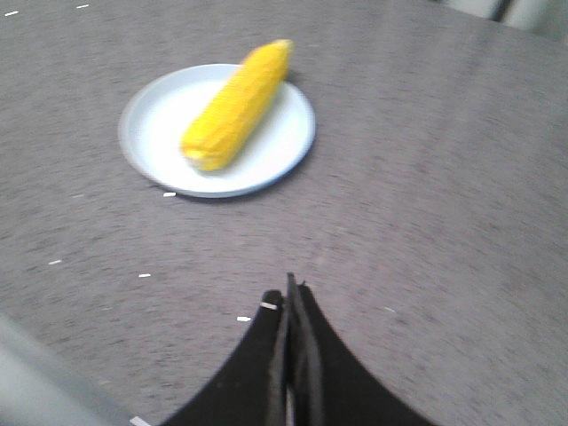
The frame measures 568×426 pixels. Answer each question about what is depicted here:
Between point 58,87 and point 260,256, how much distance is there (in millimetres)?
307

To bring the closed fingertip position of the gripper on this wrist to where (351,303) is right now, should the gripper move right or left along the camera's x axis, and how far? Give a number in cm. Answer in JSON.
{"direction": "right", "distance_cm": 5.2}

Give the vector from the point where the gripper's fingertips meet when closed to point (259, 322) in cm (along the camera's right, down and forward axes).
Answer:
(-0.8, -0.6, -2.3)

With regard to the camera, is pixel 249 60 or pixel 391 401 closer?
pixel 391 401

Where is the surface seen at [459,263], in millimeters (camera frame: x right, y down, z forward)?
(150, 51, 371)

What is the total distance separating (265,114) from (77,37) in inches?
10.54

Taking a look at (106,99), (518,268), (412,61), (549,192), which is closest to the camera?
(518,268)

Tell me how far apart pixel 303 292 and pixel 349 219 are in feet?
0.949

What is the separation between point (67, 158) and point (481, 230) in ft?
1.280

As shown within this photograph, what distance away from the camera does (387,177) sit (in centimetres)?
42.6

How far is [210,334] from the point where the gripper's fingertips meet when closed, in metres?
0.223

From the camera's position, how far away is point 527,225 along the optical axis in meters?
0.399

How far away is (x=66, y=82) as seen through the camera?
488mm

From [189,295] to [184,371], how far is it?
0.057 m

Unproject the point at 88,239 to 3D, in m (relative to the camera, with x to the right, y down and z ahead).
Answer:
(-0.161, 0.030, 0.367)

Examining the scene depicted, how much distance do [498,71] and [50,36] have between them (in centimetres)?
55.1

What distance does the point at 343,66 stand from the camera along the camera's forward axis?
1.750ft

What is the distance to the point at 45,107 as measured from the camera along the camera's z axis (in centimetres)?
46.1

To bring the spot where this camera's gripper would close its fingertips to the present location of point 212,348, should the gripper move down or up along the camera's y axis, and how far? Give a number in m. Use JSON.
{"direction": "down", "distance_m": 0.073}

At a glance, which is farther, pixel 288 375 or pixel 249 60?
pixel 249 60

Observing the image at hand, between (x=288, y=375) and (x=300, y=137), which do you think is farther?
(x=300, y=137)

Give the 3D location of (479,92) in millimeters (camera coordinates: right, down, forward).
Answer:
(232, -128, 514)

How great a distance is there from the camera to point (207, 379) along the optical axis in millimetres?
303

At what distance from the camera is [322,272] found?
358 mm

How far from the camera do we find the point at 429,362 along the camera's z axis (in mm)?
318

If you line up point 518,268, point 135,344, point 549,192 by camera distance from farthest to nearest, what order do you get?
point 549,192
point 518,268
point 135,344

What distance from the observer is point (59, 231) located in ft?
1.215
